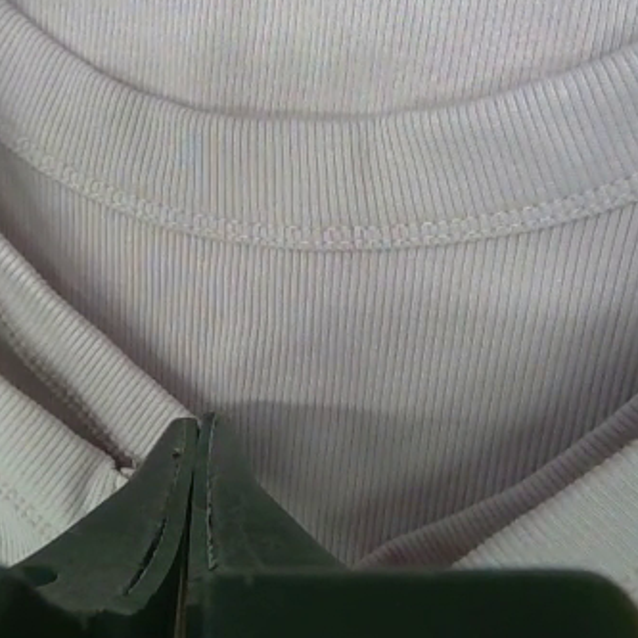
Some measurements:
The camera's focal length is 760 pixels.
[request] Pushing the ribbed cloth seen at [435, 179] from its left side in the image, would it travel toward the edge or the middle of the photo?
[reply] the edge
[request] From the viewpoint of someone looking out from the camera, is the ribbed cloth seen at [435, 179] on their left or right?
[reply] right
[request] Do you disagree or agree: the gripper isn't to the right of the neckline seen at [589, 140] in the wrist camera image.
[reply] agree
